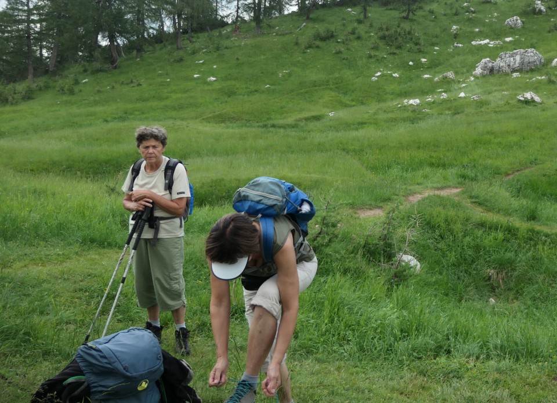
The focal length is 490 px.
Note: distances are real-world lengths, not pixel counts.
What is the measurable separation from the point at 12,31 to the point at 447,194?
1704 inches

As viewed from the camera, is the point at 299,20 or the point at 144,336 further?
the point at 299,20

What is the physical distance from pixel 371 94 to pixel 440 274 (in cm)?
2134

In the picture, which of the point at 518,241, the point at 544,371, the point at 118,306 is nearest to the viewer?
the point at 544,371

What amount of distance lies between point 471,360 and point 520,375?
424mm

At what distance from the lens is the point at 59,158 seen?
14875mm

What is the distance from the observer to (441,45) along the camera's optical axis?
36.4 meters

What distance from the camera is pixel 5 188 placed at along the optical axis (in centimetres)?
1030

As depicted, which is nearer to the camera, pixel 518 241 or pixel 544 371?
pixel 544 371

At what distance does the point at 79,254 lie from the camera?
726 cm

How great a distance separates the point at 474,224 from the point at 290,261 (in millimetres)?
7145

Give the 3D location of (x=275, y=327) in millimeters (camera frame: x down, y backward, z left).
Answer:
(774, -3031, 20)

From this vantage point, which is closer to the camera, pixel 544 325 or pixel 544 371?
pixel 544 371

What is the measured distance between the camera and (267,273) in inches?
124

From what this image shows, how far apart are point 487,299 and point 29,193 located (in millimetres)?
8844

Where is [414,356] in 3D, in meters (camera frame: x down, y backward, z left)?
(1.51, -4.79, -1.32)

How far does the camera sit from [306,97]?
27.6 meters

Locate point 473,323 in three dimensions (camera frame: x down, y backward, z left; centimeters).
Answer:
(137, -551, -219)

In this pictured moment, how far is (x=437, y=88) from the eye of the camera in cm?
2694

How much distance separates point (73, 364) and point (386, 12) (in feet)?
161

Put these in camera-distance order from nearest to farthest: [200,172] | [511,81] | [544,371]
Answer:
[544,371] < [200,172] < [511,81]

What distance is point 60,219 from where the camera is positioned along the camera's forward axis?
26.9 feet

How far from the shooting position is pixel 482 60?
29.8 metres
